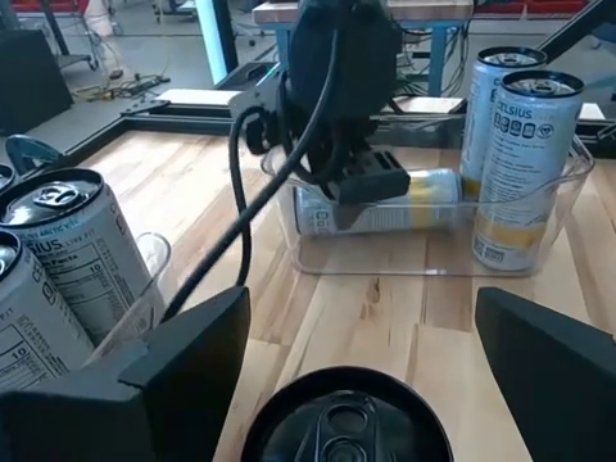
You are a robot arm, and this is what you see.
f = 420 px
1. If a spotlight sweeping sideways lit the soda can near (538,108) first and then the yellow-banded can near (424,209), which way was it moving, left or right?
left
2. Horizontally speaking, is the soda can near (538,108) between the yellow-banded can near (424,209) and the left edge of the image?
no
